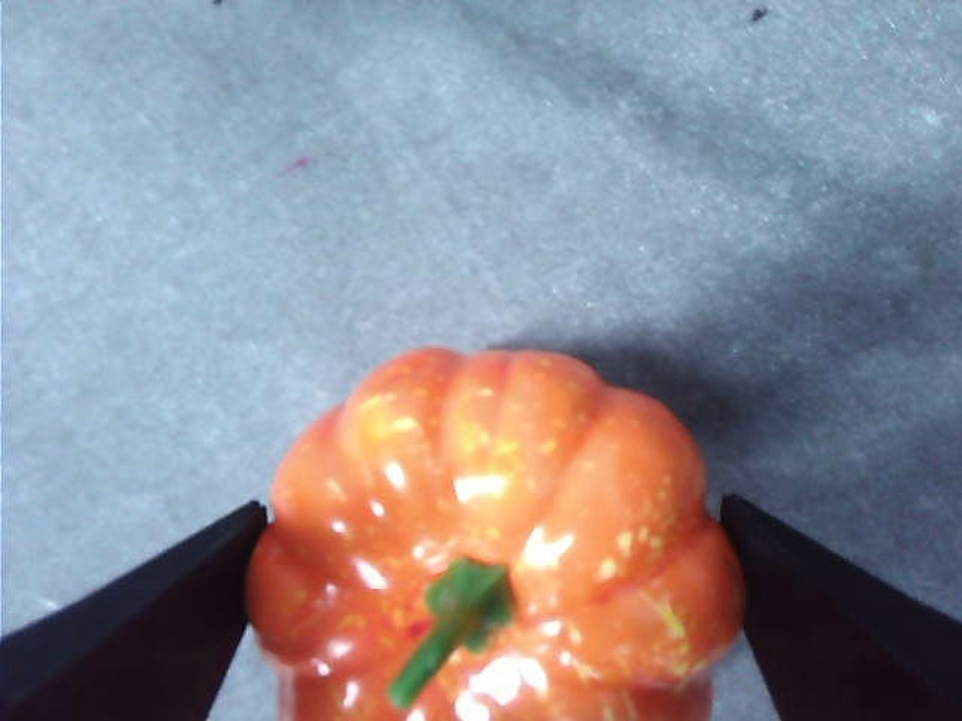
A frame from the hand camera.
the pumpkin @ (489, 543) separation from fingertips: 0.03m
